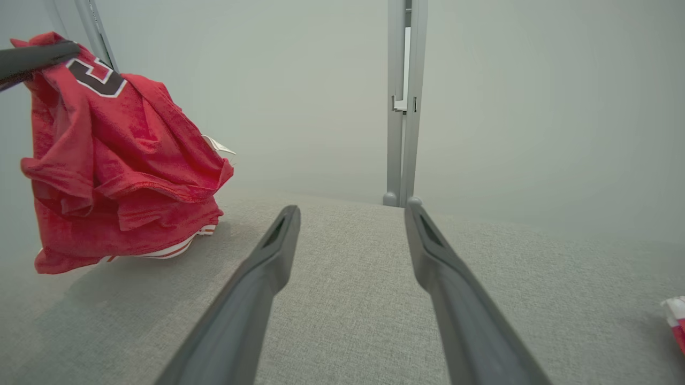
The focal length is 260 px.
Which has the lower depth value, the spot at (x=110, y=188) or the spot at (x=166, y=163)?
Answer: The spot at (x=110, y=188).
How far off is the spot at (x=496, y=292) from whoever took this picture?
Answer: About 0.264 m.
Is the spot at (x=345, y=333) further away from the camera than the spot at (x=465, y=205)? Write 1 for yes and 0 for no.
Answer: 0
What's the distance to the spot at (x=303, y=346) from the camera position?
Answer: About 0.227 m.
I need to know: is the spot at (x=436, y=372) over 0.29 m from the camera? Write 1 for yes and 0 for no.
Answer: 0
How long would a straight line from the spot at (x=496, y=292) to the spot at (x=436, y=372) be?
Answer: About 0.110 m.
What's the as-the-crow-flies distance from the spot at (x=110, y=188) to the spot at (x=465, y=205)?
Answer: About 0.691 m.
